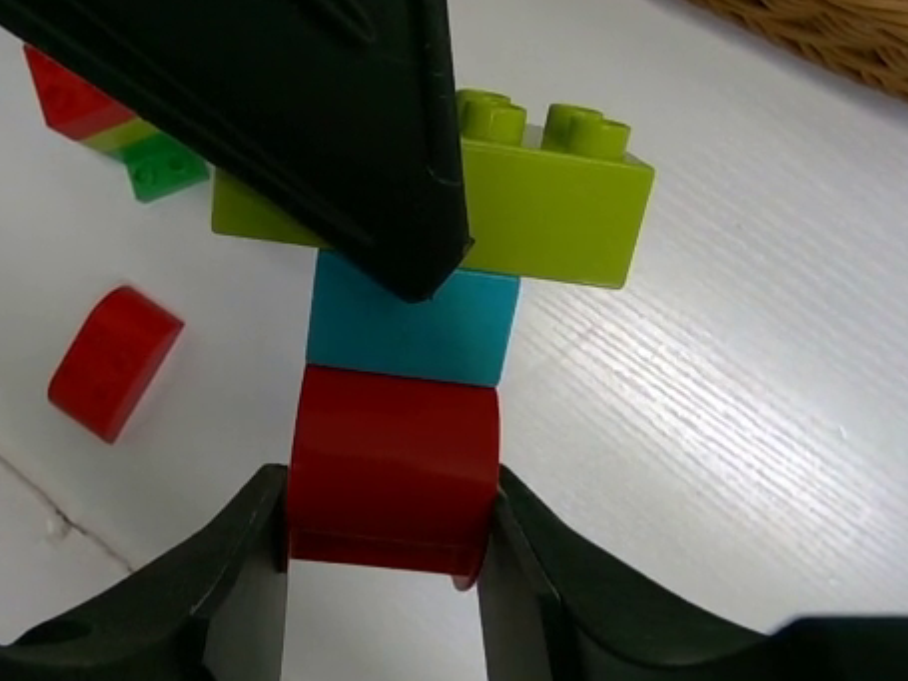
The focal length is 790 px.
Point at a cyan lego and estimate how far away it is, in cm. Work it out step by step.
Location: (448, 336)
Endpoints: (312, 306), (510, 333)
Apparent size = sqrt((510 - 312)**2 + (333 - 306)**2) = 200 px
Real size ~ 3.2 cm
Distance = focal length * real size / apparent size = 790 * 3.2 / 200 = 12.6 cm
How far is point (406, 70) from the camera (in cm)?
9.9
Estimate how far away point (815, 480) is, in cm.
30.8
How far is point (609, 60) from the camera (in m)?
0.311
